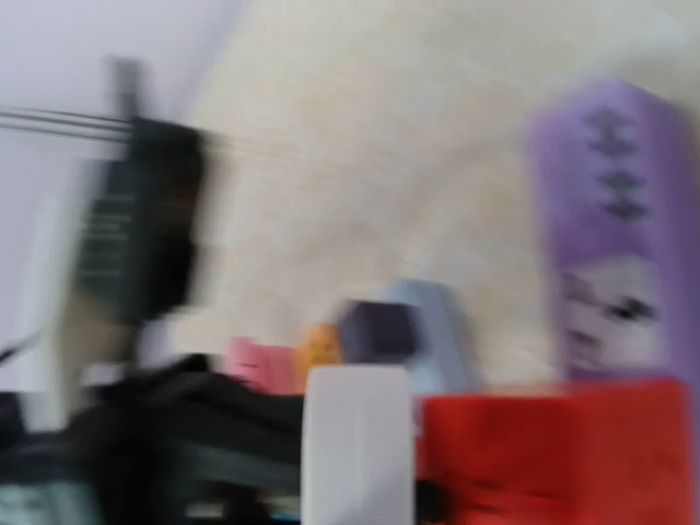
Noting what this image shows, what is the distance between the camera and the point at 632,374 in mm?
162

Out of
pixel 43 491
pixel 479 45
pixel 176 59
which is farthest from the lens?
pixel 176 59

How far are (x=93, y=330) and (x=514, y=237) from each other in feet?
0.601

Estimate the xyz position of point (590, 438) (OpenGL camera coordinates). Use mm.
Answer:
(55, -39, -116)

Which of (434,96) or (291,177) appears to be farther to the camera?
(291,177)

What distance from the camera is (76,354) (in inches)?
5.88

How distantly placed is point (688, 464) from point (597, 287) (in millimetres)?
63

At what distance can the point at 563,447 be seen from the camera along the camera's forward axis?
11.7 centimetres

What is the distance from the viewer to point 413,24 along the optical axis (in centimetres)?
32.5

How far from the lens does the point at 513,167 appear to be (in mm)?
252

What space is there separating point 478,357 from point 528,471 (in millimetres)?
145

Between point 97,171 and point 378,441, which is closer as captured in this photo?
point 378,441

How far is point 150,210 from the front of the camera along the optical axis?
13.5 cm

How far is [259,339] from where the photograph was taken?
0.514 metres

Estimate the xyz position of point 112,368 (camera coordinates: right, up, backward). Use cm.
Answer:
(-7.0, -3.2, -15.9)

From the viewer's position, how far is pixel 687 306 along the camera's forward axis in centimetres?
15.9

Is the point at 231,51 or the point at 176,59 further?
the point at 176,59

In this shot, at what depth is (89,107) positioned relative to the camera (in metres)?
0.865

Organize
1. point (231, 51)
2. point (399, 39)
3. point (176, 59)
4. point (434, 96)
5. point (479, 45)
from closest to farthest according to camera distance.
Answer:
point (479, 45), point (434, 96), point (399, 39), point (231, 51), point (176, 59)

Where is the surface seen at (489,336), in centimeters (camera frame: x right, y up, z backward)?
(6.9, -3.5, -26.1)

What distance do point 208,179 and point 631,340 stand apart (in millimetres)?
139

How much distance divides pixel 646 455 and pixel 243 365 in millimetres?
310

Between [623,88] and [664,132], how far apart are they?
0.021m
